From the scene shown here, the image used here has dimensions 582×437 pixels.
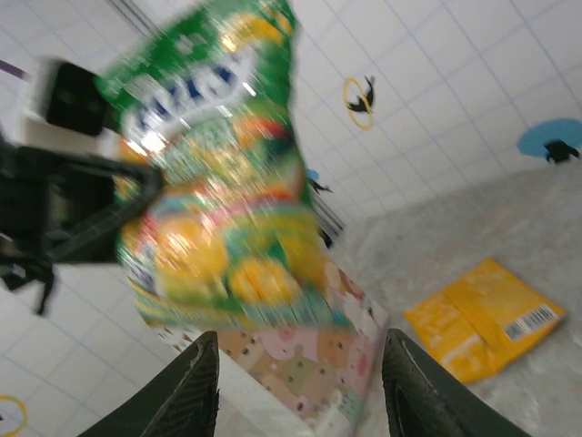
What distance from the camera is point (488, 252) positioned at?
0.476 meters

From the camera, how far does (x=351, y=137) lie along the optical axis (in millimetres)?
747

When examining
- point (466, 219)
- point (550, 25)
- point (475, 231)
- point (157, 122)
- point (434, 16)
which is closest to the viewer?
point (157, 122)

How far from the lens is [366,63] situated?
60.4cm

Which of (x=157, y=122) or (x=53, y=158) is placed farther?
(x=53, y=158)

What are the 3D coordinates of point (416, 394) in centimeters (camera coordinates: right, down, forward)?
(2.4, 3.4, 6.8)

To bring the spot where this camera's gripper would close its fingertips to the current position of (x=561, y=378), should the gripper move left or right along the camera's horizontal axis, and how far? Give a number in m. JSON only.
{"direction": "right", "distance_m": 0.224}

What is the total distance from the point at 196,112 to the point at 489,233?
0.475 metres

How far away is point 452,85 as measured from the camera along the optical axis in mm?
544

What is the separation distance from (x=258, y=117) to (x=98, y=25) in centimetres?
89.0

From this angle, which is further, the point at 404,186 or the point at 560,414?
the point at 404,186

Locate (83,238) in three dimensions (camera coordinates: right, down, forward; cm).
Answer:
(-11.4, 1.1, 19.1)

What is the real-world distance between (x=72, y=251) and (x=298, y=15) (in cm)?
57.5

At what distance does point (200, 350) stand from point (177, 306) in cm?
9.6

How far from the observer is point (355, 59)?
0.611 m

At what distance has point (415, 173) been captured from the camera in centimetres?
71.7

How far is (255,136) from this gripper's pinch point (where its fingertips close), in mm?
88

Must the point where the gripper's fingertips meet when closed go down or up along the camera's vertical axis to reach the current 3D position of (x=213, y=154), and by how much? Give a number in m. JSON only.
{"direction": "up", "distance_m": 0.063}

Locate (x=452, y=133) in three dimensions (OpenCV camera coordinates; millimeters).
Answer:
(269, -146, 603)

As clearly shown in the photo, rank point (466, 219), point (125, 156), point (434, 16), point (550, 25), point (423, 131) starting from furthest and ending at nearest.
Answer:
point (423, 131) > point (466, 219) > point (434, 16) > point (550, 25) > point (125, 156)

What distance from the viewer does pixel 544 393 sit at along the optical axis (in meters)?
0.299

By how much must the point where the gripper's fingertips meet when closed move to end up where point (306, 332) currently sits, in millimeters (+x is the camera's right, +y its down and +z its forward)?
(11, 90, 297)

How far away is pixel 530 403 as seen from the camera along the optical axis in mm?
302

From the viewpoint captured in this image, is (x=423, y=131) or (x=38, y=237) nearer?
(x=38, y=237)

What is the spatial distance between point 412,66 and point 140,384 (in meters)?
0.786

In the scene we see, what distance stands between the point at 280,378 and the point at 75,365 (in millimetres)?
524

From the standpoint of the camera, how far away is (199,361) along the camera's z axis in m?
0.076
